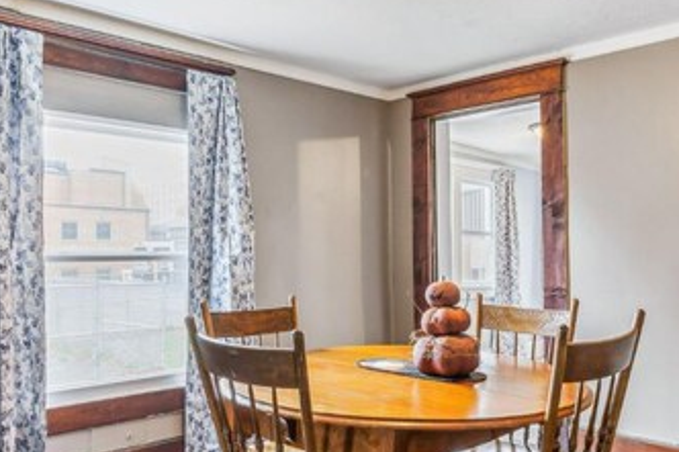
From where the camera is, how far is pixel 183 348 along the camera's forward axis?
3.61 meters

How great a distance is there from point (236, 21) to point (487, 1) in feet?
4.09

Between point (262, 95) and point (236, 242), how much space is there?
978 mm

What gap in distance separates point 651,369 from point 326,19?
251cm

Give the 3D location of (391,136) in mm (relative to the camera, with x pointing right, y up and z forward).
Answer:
(383, 644, 4785)

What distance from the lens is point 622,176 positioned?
359 centimetres

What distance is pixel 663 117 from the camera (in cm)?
346

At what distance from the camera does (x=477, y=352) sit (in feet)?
6.80

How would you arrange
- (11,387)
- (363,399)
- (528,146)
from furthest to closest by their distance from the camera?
(528,146), (11,387), (363,399)

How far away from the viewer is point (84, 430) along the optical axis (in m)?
3.18

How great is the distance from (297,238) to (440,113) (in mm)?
1325

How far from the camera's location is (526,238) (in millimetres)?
7157

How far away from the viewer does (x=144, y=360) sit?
3491 mm

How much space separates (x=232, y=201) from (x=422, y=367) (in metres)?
1.89

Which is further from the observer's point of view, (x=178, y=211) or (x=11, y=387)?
(x=178, y=211)

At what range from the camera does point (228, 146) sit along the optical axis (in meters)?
3.69

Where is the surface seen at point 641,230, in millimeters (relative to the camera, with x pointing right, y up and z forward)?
(1640, -28, 3496)

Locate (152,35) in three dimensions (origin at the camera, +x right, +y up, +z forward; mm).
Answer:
(-981, 988, 3520)

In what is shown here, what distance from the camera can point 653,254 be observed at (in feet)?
11.3

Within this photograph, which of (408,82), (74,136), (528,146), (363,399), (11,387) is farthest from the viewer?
(528,146)

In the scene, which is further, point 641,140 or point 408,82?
point 408,82

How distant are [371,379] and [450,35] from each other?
2234mm

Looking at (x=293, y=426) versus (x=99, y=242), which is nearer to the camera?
(x=293, y=426)
